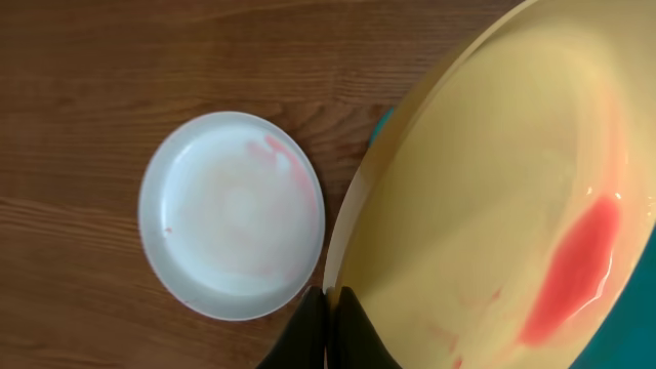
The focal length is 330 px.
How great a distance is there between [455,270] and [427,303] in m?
0.01

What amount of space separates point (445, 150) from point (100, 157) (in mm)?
383

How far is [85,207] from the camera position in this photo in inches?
14.35

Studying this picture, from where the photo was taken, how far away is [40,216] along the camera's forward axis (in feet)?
1.25

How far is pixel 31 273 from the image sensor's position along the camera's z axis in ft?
1.27

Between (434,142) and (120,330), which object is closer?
(434,142)

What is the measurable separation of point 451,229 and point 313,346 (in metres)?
0.06

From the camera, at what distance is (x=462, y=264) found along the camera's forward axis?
0.11m

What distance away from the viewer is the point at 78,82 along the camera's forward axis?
14.32 inches

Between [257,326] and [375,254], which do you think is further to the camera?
[257,326]

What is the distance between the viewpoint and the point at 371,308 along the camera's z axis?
10.1 centimetres

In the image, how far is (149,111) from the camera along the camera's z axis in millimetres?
340

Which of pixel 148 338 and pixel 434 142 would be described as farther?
pixel 148 338

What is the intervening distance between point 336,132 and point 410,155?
199 millimetres

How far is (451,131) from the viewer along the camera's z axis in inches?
3.77

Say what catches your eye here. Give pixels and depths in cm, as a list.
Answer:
- pale plate [231,214]: 31.4 cm

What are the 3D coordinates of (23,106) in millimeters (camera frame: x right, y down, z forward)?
(-358, -93, 386)

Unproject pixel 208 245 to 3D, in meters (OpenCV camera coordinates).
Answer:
(-0.117, 0.058, 0.321)
